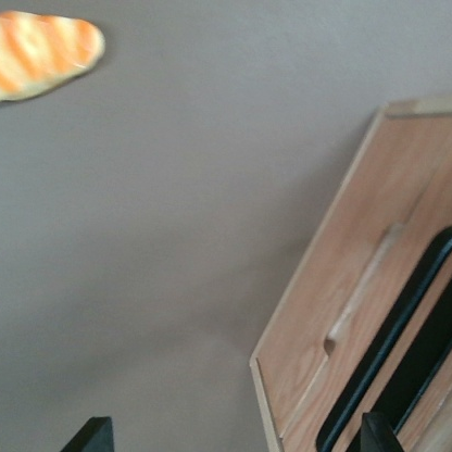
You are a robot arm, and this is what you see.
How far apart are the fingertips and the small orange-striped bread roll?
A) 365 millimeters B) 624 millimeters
A
